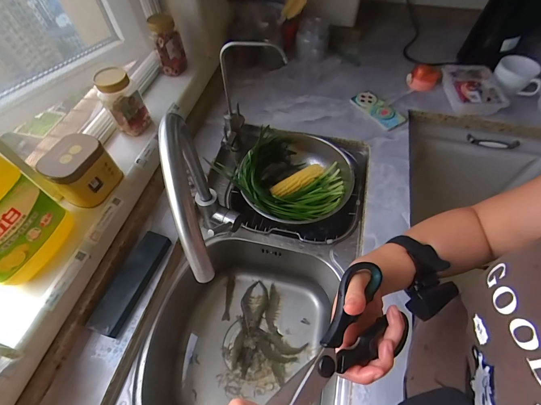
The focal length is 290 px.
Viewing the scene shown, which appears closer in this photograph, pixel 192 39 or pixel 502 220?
pixel 502 220

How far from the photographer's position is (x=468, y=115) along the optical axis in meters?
0.814

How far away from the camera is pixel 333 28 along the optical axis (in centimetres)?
101.0

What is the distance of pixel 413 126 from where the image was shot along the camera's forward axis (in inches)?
35.13

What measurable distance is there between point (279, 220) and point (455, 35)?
981 mm

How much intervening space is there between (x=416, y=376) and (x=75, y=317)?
553mm

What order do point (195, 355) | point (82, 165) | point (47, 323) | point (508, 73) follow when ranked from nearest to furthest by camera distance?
point (47, 323) → point (82, 165) → point (195, 355) → point (508, 73)

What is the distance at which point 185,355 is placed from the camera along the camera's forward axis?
67.5cm

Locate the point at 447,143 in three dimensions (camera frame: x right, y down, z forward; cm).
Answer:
(58.0, -19.4, 93.7)

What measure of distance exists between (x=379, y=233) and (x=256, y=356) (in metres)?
0.406

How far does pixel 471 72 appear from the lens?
33.61 inches

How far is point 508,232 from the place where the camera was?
1.168 feet

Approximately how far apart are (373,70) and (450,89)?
27.0 cm

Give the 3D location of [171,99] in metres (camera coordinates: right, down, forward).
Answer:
(-0.261, -0.273, 0.754)

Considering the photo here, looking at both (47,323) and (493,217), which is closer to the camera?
(493,217)

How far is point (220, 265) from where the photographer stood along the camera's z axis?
0.767 m

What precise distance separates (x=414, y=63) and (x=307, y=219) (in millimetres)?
759

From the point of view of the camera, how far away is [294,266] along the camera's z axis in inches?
29.10

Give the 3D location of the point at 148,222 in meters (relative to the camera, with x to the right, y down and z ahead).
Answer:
(-0.269, 0.045, 0.630)

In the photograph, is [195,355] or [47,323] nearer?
[47,323]

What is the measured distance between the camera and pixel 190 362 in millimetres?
667

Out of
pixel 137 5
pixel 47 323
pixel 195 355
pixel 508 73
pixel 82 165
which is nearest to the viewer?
pixel 47 323

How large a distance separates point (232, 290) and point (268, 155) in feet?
1.228
